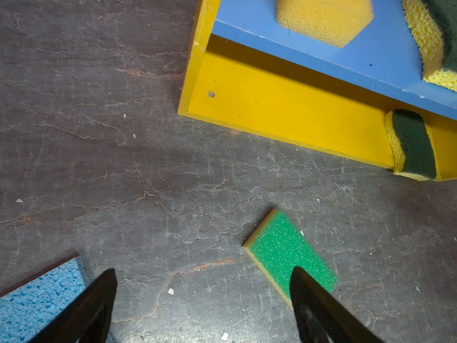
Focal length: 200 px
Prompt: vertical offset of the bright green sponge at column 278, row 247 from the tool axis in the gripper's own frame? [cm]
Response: down: 10.9 centimeters

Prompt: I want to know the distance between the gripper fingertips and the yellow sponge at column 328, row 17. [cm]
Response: roughly 19.4 centimeters

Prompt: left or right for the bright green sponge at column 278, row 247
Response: right

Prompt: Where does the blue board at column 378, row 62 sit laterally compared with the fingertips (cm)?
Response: right: 16.5 centimeters

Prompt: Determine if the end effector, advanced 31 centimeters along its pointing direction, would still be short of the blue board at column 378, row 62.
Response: no

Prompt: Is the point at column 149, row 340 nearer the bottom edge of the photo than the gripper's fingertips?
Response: yes

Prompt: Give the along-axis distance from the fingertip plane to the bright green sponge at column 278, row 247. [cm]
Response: roughly 11.6 centimeters

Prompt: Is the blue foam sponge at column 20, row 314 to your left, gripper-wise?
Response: yes

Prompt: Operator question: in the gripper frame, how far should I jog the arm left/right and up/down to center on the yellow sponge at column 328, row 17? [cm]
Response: right: 9.7 centimeters, up: 11.6 centimeters

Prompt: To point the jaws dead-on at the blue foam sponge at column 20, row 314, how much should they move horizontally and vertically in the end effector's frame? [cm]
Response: left: 16.7 centimeters, down: 10.5 centimeters

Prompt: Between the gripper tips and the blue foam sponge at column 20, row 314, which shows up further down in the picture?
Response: the blue foam sponge at column 20, row 314

